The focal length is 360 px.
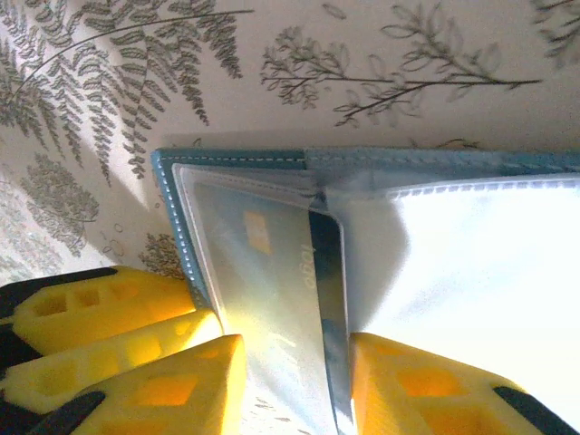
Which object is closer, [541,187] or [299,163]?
[541,187]

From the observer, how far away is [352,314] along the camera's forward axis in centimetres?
9.3

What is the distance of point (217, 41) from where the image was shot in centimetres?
9.3

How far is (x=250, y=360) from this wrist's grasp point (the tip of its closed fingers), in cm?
4.9

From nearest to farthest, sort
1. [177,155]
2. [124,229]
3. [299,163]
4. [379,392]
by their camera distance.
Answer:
[379,392], [299,163], [177,155], [124,229]

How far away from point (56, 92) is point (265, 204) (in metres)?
0.109

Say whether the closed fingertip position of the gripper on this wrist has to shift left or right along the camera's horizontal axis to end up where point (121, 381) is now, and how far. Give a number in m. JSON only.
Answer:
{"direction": "left", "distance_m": 0.034}

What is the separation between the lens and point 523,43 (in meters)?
0.062

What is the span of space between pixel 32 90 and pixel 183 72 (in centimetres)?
9.1

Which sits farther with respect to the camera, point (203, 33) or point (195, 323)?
point (195, 323)

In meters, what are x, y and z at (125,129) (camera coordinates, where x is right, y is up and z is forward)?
(-0.060, 0.032, 0.127)

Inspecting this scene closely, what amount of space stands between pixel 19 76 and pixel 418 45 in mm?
163

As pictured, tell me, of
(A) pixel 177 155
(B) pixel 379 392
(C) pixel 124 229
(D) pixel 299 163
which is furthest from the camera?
(C) pixel 124 229

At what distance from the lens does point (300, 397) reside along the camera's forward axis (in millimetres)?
122

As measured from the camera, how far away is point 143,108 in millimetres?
118

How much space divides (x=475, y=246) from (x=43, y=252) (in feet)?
0.794

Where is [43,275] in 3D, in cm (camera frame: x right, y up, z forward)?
(-16.8, -3.9, 23.6)

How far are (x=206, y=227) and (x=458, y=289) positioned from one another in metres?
0.075

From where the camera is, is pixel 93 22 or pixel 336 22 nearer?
pixel 336 22

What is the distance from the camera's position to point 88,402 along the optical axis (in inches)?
2.41

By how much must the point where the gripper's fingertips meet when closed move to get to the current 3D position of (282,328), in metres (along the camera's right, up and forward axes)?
(-0.004, 0.001, 0.017)

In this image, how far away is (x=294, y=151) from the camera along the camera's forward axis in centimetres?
9.2

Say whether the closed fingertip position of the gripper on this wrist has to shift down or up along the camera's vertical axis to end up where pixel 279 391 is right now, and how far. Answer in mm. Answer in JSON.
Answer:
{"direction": "down", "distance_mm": 29}

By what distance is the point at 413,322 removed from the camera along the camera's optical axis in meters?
0.090

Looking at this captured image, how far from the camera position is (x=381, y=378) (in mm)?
67

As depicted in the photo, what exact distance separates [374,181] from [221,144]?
0.051 meters

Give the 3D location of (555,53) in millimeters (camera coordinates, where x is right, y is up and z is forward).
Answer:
(45, 28, 60)
